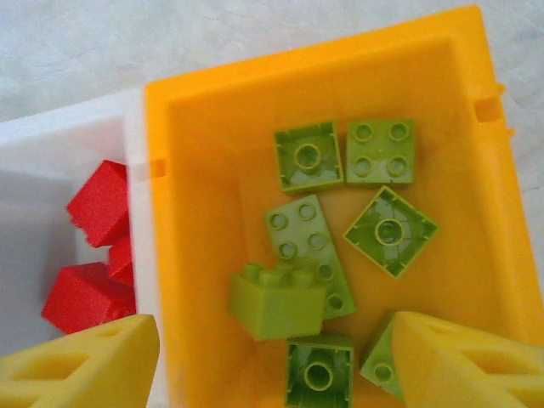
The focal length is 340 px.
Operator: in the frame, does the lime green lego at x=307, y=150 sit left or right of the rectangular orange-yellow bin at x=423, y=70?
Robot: Left.
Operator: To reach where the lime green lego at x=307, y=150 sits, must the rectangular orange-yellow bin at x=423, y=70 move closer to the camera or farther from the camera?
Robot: Farther.
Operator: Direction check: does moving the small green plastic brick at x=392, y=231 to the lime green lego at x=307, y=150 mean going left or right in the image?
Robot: Left.
